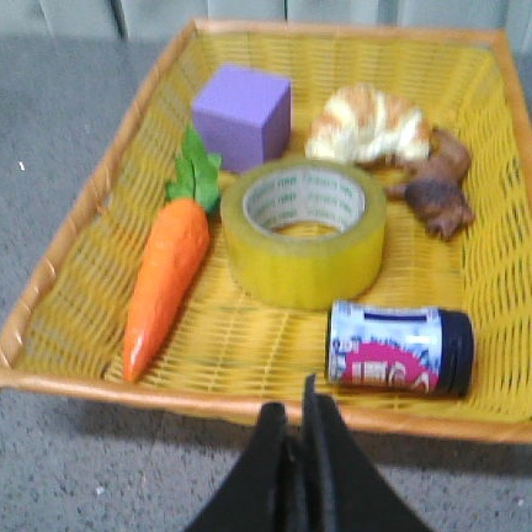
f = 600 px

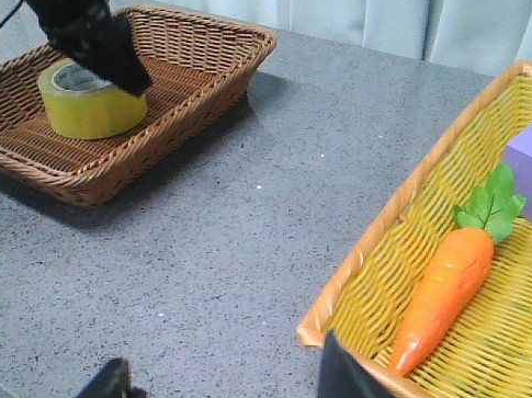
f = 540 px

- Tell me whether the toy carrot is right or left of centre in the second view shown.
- right
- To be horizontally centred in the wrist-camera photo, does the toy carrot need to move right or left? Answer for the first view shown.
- right
